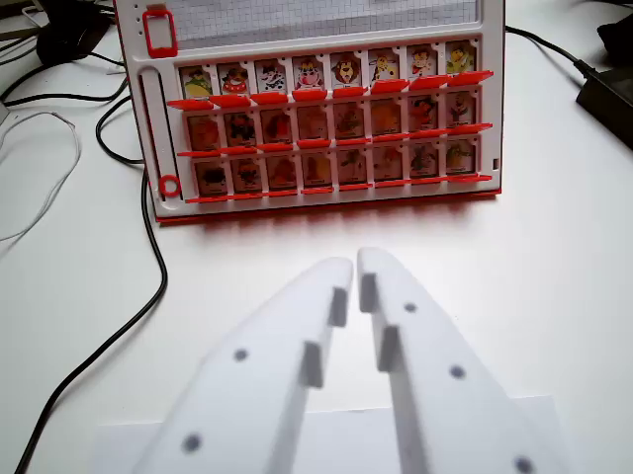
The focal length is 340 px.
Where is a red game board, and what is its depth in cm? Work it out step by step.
Location: (321, 202)
Edge pixels: (135, 112), (502, 112)
Apparent size = 502 - 135 = 367 px
Physical size ~ 30.3 cm
Distance from the camera = focal length * physical size / apparent size = 340 * 30.3 / 367 = 28.1 cm
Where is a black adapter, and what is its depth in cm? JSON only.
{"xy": [605, 84], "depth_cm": 33.7}
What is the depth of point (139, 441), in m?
0.22
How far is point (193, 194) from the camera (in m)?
0.30
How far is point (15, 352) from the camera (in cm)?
25.4
